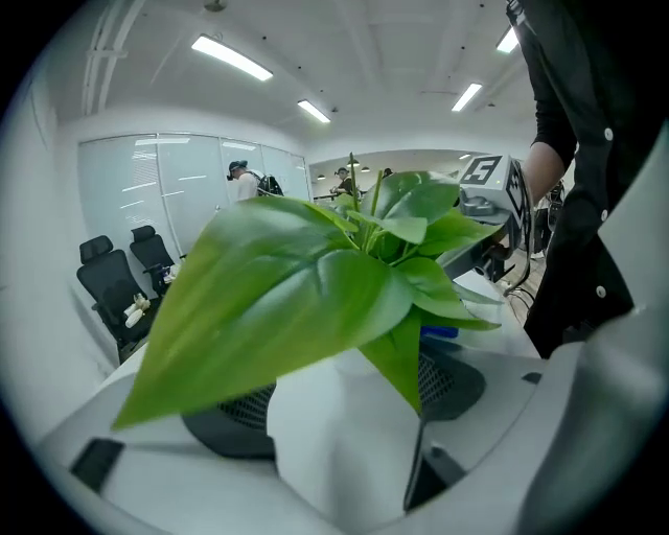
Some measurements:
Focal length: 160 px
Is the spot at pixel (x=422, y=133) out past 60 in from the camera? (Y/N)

Y.

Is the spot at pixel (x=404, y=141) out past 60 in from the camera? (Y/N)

Y.

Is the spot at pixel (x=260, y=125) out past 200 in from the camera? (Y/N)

N.

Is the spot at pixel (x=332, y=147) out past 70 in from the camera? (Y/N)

Y.

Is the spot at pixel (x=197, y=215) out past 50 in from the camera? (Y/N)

Y.

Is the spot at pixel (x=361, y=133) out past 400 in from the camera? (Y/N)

N.

